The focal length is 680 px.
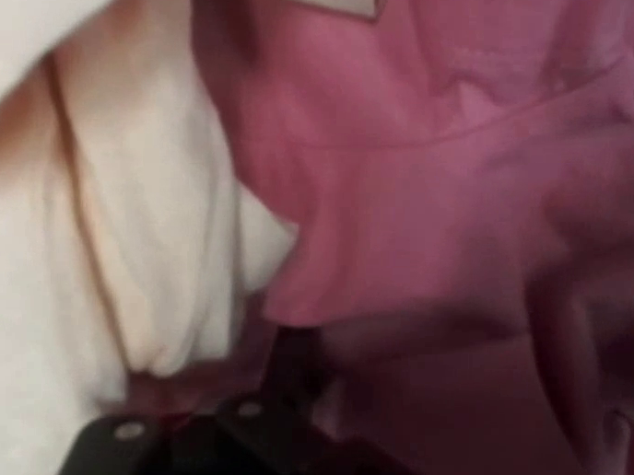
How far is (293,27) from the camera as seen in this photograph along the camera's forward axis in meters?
0.135

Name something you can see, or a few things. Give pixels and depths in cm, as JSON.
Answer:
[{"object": "pink fabric shirt", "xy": [458, 226], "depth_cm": 13.6}]

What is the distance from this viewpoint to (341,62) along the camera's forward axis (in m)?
0.135

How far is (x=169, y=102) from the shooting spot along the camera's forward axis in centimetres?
11.8

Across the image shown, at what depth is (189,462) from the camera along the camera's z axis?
0.363 feet

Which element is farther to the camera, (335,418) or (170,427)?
(335,418)

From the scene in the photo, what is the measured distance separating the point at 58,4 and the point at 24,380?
2.36 inches

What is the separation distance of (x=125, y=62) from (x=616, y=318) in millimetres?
111

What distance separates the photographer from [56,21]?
0.097m

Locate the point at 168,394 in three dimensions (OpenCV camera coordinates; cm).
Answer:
(-2.8, 3.0, 13.0)

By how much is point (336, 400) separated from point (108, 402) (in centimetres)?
4.9

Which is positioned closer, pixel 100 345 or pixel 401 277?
pixel 100 345

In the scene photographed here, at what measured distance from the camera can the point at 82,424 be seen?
4.51 inches

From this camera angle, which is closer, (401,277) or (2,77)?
(2,77)

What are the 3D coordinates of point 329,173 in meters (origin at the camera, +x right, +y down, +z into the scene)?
(0.003, -0.013, 0.140)

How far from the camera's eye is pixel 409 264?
137mm

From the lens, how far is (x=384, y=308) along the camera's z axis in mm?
138
